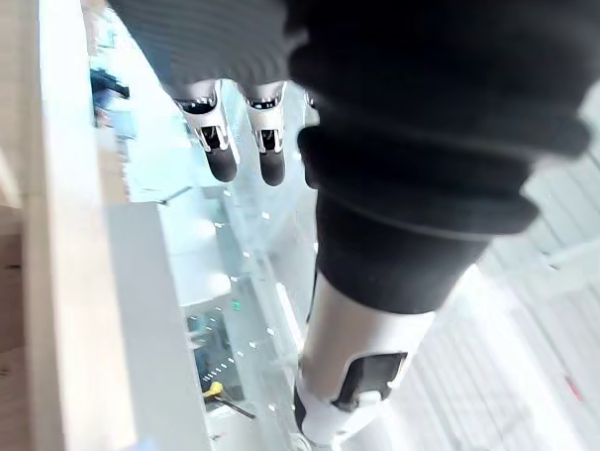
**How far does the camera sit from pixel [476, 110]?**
Somewhere near 5.8 cm.

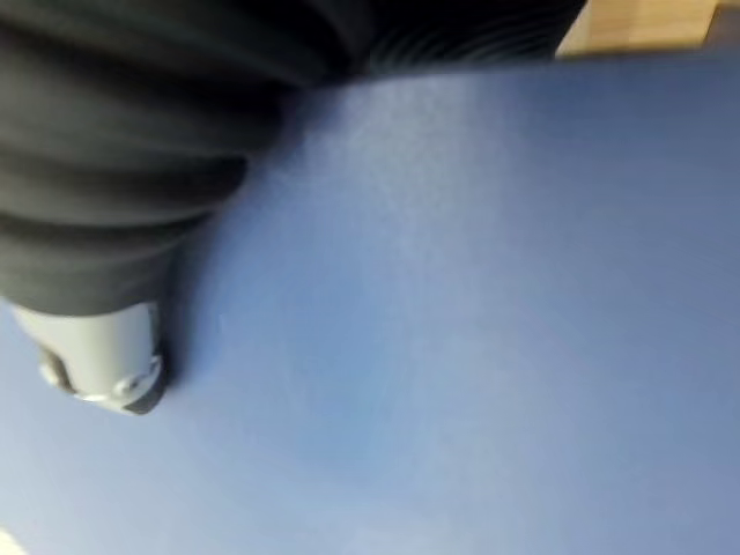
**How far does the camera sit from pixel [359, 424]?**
Somewhere near 12.3 cm.

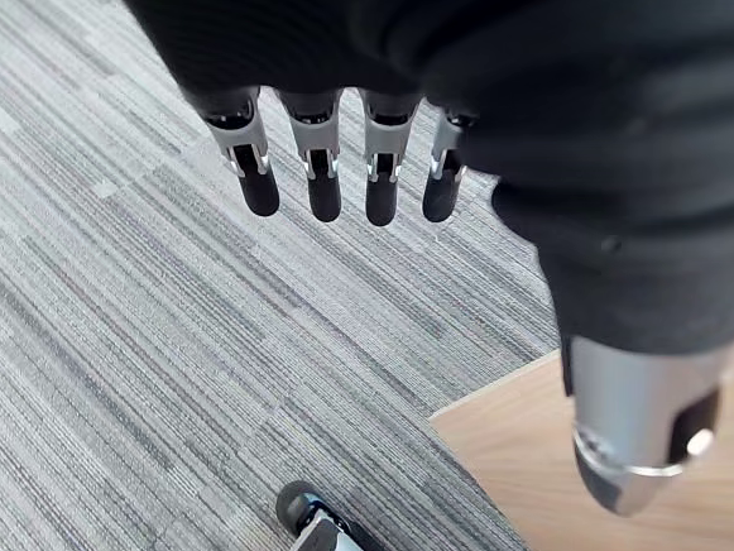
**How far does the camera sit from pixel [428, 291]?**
Somewhere near 68.5 cm.

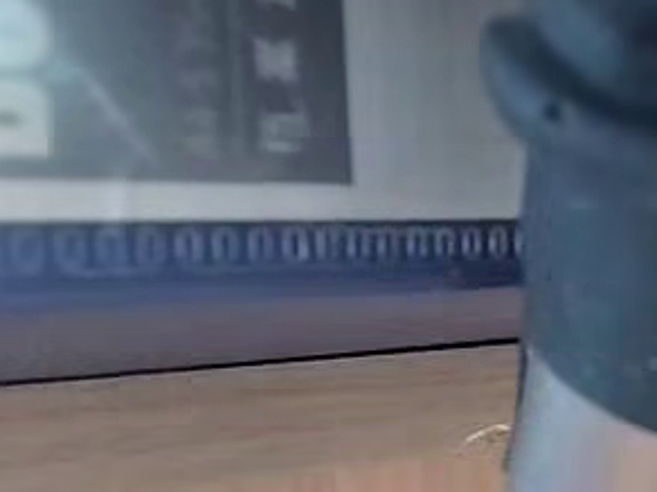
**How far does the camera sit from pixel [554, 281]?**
Somewhere near 6.4 cm.

